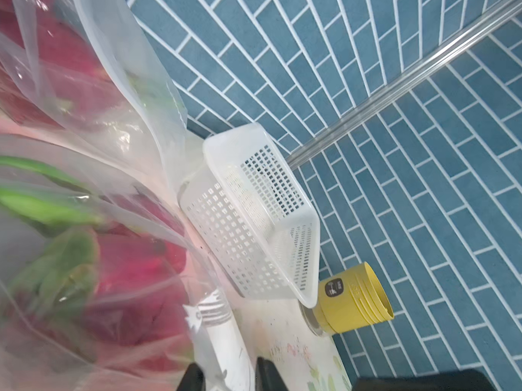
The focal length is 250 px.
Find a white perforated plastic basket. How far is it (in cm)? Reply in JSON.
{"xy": [257, 181], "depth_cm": 62.6}
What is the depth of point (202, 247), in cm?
39.3
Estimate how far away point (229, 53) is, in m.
0.46
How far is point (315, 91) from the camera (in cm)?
60.2
